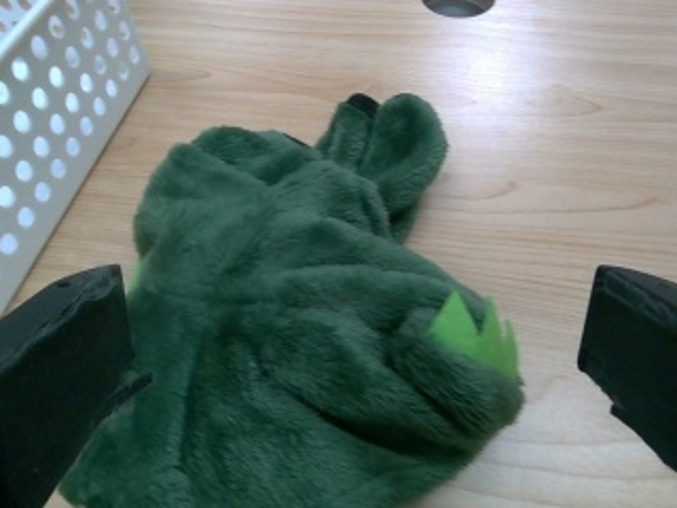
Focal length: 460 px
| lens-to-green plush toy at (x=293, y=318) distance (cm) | 14.7 |
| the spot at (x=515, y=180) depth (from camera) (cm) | 23.5 |
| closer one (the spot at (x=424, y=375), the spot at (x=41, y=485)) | spot at (x=41, y=485) |
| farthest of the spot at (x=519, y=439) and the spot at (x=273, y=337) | spot at (x=519, y=439) |
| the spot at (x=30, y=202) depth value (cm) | 20.6 |
